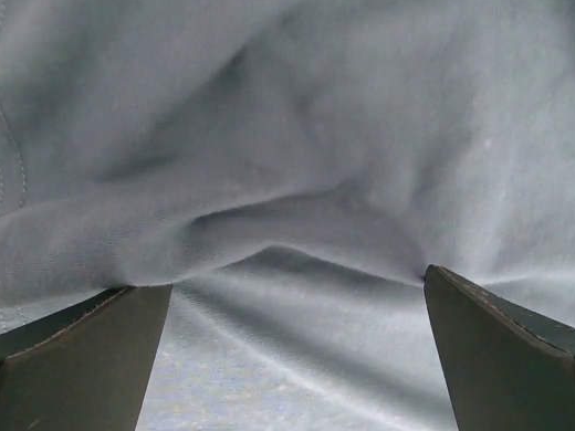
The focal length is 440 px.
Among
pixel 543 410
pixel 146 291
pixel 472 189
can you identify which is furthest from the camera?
pixel 472 189

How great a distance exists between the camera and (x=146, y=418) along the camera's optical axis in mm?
170

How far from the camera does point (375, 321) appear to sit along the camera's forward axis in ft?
0.549

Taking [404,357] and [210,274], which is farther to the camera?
[404,357]

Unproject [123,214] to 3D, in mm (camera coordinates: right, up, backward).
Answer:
(-46, 0, -123)

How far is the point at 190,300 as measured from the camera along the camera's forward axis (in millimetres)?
149

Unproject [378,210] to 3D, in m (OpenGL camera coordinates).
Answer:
(0.031, 0.002, -0.147)

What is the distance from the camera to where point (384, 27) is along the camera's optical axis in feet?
0.410

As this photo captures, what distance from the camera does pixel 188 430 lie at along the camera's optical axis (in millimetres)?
177

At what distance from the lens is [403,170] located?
144 millimetres

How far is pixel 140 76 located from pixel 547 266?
161mm

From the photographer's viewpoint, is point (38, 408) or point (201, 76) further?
point (201, 76)

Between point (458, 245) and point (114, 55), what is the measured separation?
0.125 meters

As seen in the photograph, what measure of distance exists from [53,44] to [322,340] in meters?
0.132

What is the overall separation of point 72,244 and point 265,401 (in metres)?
0.102

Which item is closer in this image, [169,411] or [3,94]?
[3,94]

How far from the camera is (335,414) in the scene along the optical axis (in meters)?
0.187

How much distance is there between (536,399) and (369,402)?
0.117 meters

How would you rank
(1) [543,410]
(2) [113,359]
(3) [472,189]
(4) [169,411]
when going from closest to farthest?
(1) [543,410]
(2) [113,359]
(3) [472,189]
(4) [169,411]

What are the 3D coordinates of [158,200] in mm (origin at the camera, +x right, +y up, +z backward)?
(-36, 4, -124)

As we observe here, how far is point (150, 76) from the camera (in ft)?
0.388

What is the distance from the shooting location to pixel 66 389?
85 millimetres

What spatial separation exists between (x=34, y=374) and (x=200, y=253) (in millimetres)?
63
